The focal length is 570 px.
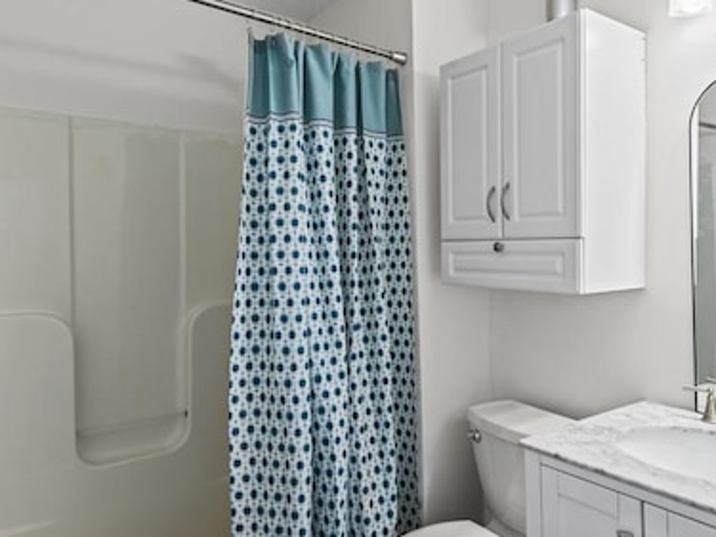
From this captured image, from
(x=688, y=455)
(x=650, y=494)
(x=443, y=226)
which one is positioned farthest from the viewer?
(x=443, y=226)

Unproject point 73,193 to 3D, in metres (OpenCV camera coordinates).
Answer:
(-1.05, -0.28, 2.36)

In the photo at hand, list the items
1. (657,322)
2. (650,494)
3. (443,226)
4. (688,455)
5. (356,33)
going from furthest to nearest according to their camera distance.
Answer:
(356,33)
(443,226)
(657,322)
(688,455)
(650,494)

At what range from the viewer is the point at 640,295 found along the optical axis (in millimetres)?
1699

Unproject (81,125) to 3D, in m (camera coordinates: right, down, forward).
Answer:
(-1.03, -0.55, 2.38)

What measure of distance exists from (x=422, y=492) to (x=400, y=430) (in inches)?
9.2

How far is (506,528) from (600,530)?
2.37 ft

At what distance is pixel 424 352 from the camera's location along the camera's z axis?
6.87ft

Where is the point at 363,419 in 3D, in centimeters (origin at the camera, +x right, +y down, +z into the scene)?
(3, 50, 195)

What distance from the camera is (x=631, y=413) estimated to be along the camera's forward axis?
1561 mm

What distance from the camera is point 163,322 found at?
2.53m

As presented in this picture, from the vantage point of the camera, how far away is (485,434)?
1924 mm

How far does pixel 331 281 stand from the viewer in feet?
6.18

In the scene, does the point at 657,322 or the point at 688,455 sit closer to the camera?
the point at 688,455

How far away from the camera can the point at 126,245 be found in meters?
2.46

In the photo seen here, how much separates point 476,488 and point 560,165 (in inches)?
52.9

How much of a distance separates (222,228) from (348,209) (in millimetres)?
865

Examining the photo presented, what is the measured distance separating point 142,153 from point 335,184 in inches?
37.9

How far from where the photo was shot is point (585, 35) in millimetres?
1492

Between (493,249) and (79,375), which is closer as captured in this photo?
(493,249)

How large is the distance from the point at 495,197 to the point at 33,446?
1830mm

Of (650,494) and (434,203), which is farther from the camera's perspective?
(434,203)

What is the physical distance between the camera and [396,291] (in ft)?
6.78
